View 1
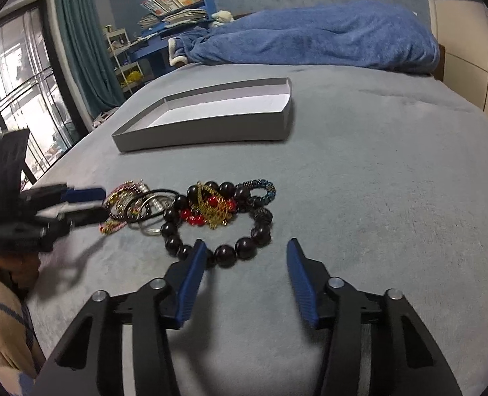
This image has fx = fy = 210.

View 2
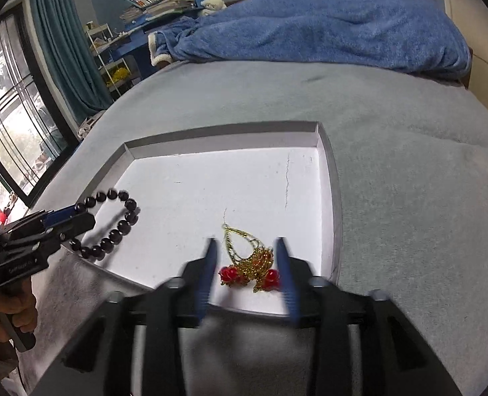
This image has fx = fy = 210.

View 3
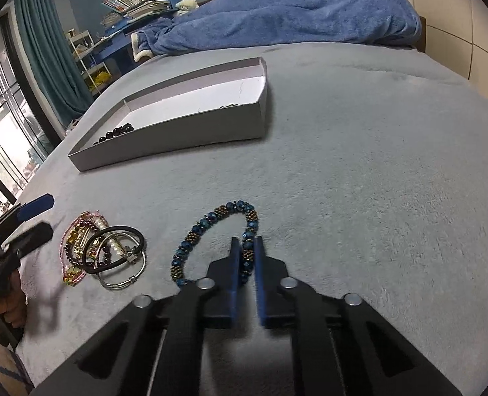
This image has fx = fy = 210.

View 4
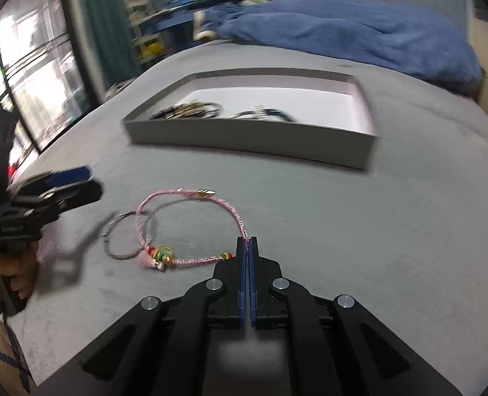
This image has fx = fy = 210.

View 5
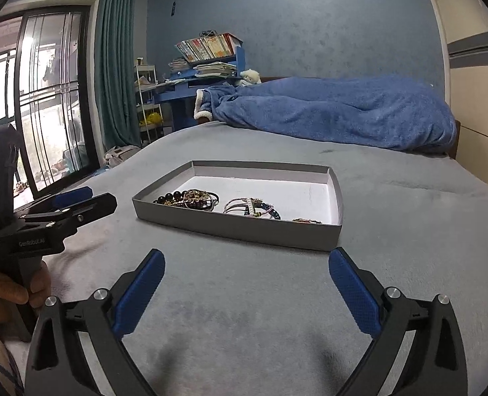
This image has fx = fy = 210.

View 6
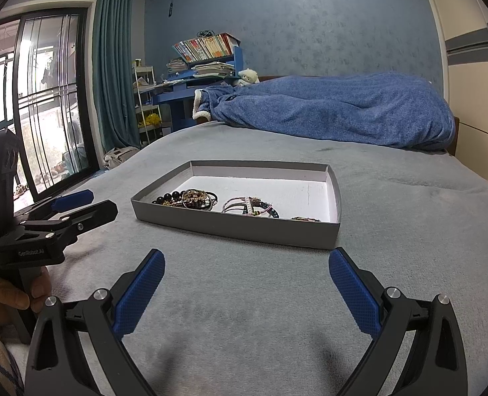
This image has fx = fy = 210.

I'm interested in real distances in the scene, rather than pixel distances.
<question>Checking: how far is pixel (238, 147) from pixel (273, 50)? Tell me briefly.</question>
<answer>Somewhere around 54.6 inches.</answer>
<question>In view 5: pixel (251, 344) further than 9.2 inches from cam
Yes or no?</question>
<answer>No</answer>
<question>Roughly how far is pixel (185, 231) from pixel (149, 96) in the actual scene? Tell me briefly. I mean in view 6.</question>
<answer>Looks like 89.5 inches.</answer>
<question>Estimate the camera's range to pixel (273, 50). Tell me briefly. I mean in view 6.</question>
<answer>Maybe 56.5 inches.</answer>
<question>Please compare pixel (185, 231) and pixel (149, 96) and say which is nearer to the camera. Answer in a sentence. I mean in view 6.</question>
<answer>Pixel (185, 231) is the nearer one.</answer>
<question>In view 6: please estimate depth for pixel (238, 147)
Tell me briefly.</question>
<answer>Maybe 26.4 inches.</answer>
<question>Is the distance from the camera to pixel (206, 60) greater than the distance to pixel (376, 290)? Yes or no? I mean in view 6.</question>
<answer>Yes</answer>
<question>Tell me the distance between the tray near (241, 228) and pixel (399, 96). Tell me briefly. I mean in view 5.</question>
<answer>Around 39.5 inches.</answer>
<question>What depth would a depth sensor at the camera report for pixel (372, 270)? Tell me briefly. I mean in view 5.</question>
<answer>7.0 inches from the camera.</answer>
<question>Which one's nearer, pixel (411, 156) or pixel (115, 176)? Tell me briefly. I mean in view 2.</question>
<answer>Pixel (411, 156).</answer>
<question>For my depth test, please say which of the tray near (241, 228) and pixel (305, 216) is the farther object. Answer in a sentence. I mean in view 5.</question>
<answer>Pixel (305, 216), it's more distant.</answer>
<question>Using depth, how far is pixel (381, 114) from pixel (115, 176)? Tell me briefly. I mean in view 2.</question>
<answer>~17.3 inches</answer>
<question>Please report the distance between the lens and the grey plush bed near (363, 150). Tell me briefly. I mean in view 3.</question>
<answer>Approximately 6.0 inches.</answer>
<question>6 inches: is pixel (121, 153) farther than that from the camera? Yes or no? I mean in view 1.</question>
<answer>Yes</answer>
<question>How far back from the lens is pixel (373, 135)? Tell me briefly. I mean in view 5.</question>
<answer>Roughly 29.2 inches from the viewpoint.</answer>
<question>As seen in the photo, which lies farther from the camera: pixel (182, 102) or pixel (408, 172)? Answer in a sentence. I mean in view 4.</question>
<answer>Pixel (182, 102), it's more distant.</answer>
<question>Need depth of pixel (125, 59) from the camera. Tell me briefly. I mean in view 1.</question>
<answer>62.1 inches, roughly.</answer>
